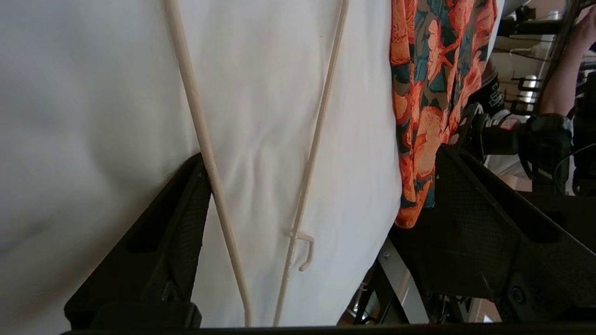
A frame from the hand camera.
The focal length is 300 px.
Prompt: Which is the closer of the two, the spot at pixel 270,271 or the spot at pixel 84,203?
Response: the spot at pixel 84,203

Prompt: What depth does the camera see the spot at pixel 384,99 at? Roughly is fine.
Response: 27 centimeters

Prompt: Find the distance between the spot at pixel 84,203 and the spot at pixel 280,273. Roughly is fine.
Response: 12 centimeters

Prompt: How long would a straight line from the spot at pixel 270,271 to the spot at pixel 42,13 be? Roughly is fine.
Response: 14 centimeters

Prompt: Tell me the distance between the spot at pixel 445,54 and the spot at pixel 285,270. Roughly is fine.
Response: 31 centimeters

